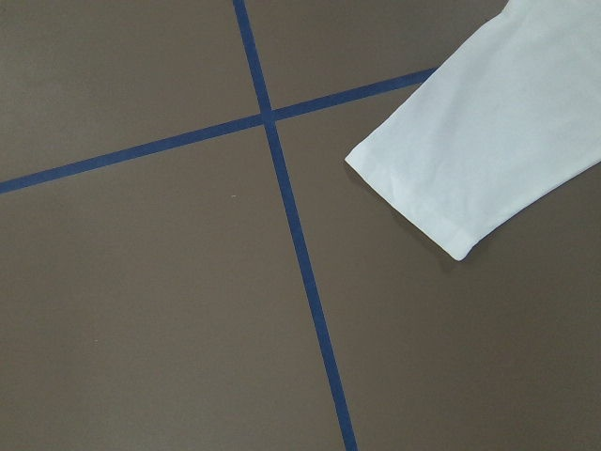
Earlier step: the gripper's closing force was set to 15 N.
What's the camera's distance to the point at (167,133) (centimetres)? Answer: approximately 38.5 cm
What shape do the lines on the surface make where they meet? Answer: A cross.
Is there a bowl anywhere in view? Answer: No, there isn't.
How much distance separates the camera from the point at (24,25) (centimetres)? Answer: approximately 39.2 cm
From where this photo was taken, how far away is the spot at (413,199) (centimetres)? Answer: approximately 37.2 cm
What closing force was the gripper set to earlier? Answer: The gripper's closing force was set to 15 N.
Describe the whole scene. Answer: A piece of white cloth lies on a flat brown surface, entering from the upper right. Dark blue lines cross on the surface, and part of one is covered by the cloth. The rest of the surface is mostly bare, with a few tiny specks.
